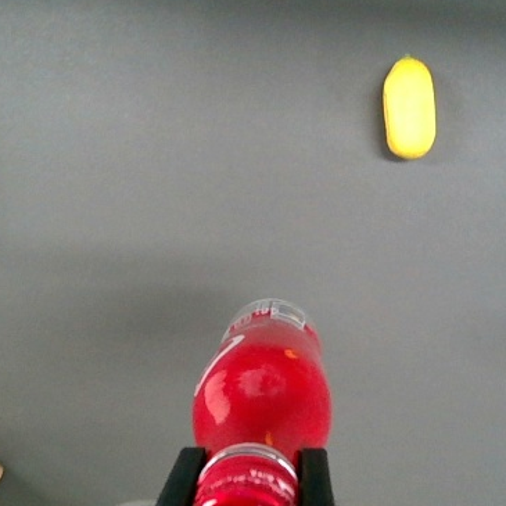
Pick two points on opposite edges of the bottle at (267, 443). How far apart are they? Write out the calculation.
Actual size ≈ 4.1 cm
Edge pixels: (196, 442), (324, 445)
Apparent size = √((324 − 196)² + (445 − 442)²) = 128 px
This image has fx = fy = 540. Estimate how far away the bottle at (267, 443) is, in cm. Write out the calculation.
Depth = focal length × actual size ÷ apparent size = 540 × 4.1 ÷ 128 = 17.3 cm
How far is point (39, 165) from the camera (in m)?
0.544
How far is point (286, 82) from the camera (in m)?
0.507
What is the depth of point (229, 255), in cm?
55.7
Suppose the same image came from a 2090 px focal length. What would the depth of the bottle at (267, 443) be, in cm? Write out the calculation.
Depth = focal length × actual size ÷ apparent size = 2090 × 4.1 ÷ 128 = 66.9 cm
